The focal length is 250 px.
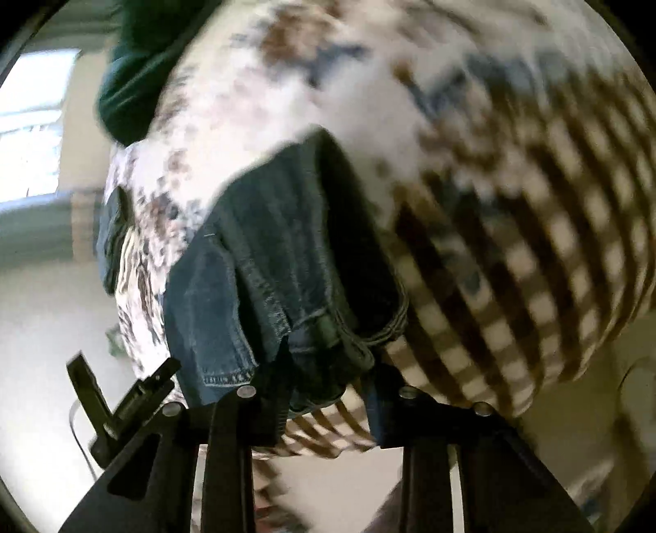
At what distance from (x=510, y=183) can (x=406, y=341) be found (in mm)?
104

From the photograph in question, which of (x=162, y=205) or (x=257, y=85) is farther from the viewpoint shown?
(x=162, y=205)

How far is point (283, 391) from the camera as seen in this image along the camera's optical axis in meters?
0.081

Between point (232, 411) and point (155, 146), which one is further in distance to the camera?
point (155, 146)

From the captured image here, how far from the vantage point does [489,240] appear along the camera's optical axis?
10.4 centimetres

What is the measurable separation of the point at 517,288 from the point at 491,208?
0.041 metres

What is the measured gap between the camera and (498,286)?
103 mm

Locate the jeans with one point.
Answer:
[267,267]

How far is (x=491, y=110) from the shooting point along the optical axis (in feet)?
0.295

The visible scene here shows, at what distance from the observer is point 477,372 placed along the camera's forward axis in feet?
0.369

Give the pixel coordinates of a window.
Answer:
(32, 122)

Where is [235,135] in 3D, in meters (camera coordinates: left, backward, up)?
(0.094, -0.219, 0.148)

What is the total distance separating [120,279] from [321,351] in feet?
2.924

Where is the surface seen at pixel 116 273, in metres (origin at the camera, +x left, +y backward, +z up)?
(0.708, -0.626, 0.013)

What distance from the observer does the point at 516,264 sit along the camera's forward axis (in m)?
0.096

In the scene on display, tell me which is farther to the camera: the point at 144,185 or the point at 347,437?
the point at 144,185

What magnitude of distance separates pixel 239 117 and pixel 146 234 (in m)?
0.376

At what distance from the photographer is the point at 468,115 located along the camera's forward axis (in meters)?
0.099

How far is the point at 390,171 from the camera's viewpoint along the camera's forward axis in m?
0.133
